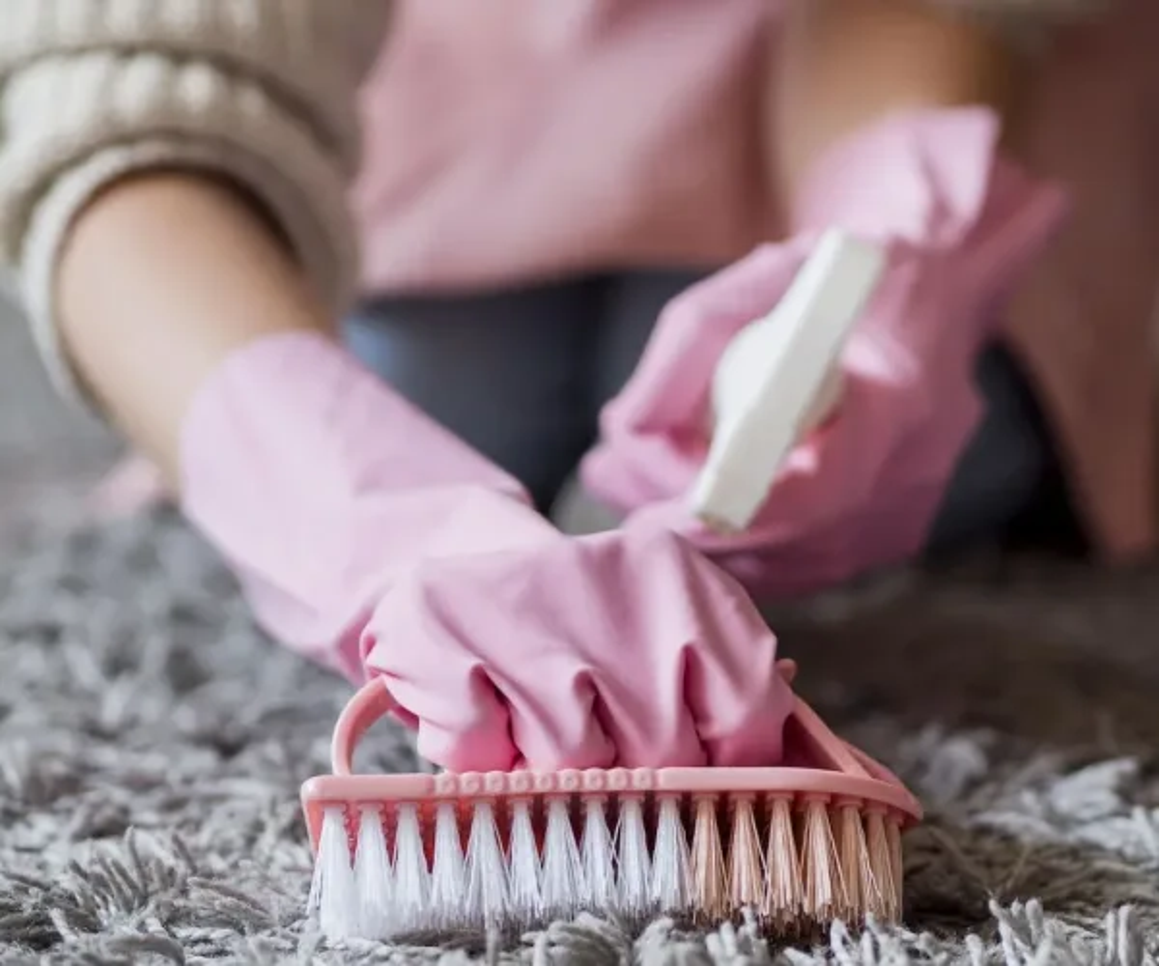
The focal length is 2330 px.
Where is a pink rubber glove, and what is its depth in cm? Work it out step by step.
Location: (466, 578)
Edge pixels: (188, 422), (779, 752)
Size in pixels = √((779 − 188)² + (752 − 422)²) = 677 px
Physical size ≈ 17.1 cm
Depth = focal length × physical size / size in pixels = 2330 × 17.1 / 677 = 58.9 cm
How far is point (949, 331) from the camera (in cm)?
81.8
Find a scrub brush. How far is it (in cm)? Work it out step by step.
Location: (609, 841)
Edge pixels: (313, 847), (916, 818)
Size in pixels = √((916 − 313)² + (847 − 818)²) = 604 px
Physical size ≈ 14.5 cm
Depth = focal length × physical size / size in pixels = 2330 × 14.5 / 604 = 55.9 cm
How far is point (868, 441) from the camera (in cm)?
75.0
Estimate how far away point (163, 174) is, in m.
0.80
